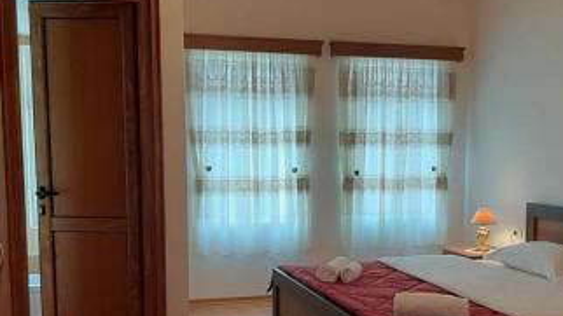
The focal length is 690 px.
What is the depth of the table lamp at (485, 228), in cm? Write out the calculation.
Edge pixels: (487, 207), (478, 252)
Real size ≈ 38.5 cm
Size in the image = √((487 − 478)² + (252 − 207)²) = 46 px
Depth = focal length × real size ÷ size in the image = 690 × 38.5 ÷ 46 = 577.5 cm
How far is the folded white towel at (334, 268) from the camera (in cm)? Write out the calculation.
Edge pixels: (315, 275), (349, 262)
Real size ≈ 22.4 cm
Size in the image = √((349 − 315)² + (275 − 262)²) = 36 px
Depth = focal length × real size ÷ size in the image = 690 × 22.4 ÷ 36 = 429.3 cm
